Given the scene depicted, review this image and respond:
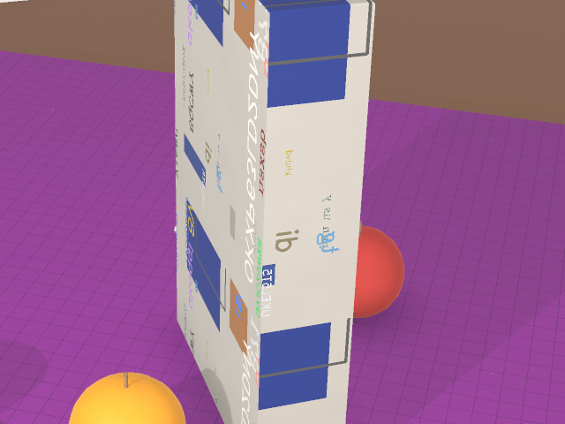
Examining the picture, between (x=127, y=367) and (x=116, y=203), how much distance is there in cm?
23.3

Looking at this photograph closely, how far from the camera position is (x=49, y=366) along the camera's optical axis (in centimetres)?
91.9

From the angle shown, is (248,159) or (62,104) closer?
(248,159)

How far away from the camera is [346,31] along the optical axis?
676 mm

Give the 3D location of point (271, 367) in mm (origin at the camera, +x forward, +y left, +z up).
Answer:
(768, 6, -90)

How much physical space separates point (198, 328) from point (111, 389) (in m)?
0.13

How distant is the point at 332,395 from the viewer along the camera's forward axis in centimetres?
79.4

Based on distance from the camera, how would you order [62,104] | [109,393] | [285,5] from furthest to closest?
[62,104] > [109,393] > [285,5]

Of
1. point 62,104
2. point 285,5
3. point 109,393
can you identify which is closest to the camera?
point 285,5

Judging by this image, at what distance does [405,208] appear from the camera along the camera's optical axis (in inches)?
44.42

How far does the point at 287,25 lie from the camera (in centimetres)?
66.3

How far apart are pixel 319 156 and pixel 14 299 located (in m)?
0.37

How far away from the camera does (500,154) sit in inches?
48.17

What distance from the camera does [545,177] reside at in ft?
3.89

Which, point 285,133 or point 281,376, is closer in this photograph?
point 285,133

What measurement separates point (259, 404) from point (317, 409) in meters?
0.04

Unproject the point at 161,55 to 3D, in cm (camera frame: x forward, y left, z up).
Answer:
(335.3, 30.9, 39.8)

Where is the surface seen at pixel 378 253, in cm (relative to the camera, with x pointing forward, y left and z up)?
(95.0, -6.9, -3.0)

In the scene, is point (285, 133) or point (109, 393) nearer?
point (285, 133)

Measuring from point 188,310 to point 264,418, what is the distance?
16.3 centimetres

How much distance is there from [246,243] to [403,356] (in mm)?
231

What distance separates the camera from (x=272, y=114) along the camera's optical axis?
2.250ft

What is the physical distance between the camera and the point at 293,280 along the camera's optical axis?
743 millimetres
